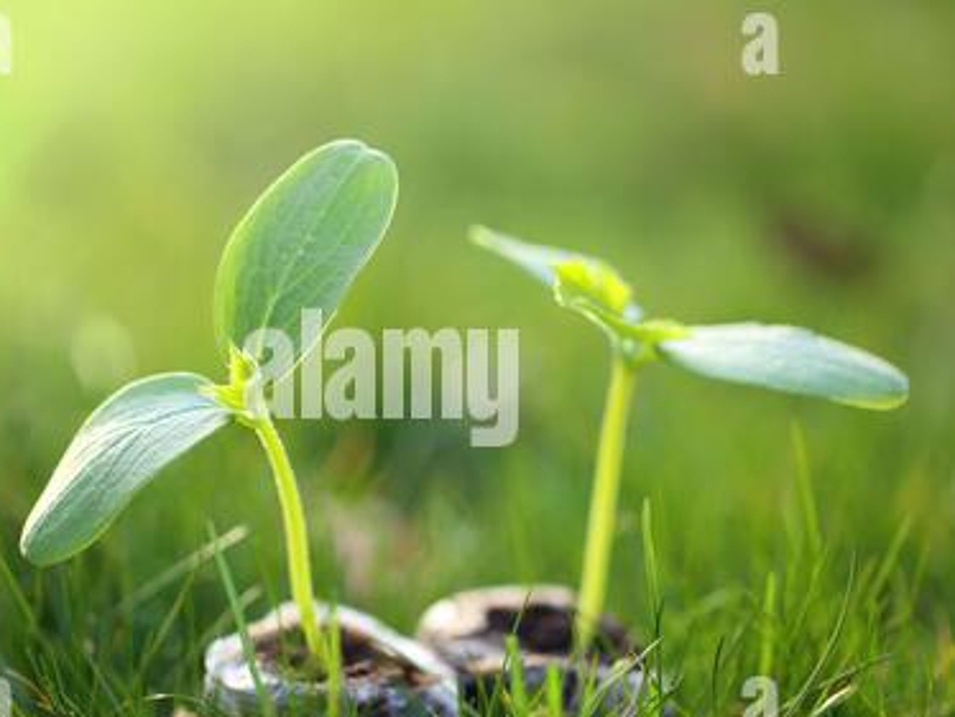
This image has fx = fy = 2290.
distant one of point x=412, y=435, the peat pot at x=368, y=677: point x=412, y=435
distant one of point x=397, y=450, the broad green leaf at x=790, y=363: point x=397, y=450
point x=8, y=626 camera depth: 403 mm
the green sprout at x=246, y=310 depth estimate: 361 mm
